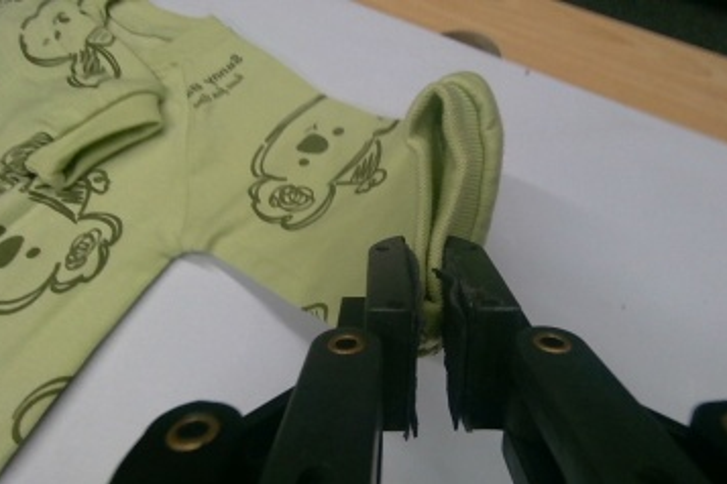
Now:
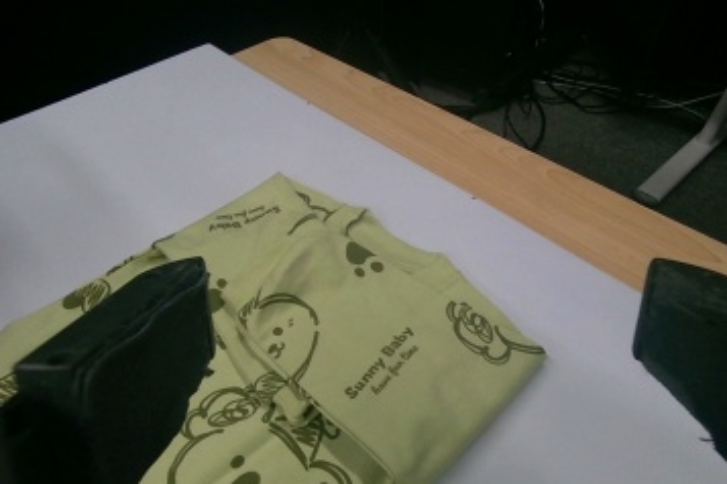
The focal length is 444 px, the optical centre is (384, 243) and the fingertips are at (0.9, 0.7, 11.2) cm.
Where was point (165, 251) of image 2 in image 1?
out of view
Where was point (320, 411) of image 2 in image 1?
[85, 170]
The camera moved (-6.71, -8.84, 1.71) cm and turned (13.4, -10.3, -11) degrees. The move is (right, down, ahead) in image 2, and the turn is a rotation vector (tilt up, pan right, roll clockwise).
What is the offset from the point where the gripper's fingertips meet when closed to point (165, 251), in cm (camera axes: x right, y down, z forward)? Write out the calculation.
Same point in image 1: out of view, so can't triangulate
Depth by eye ~ 28.4 cm
Right of the camera = (x - centre x) * depth / focal length = (165 - 384) * 28.4 / 444 = -14.0 cm
Down from the camera = (y - centre y) * depth / focal length = (251 - 243) * 28.4 / 444 = 0.5 cm
Offset = (right, down, depth) - fingertips = (-14.0, 0.5, 28.4) - (0.9, 0.7, 11.2) = (-14.9, -0.2, 17.2) cm
If I closed now, would that point be between the fingertips? no
